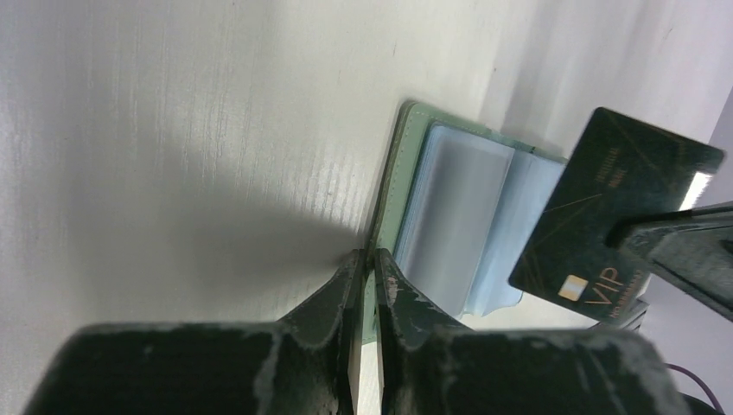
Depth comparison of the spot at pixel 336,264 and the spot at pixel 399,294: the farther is the spot at pixel 336,264.
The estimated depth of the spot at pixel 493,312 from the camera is 0.242 m.
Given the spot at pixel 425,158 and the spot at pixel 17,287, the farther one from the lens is the spot at pixel 425,158.
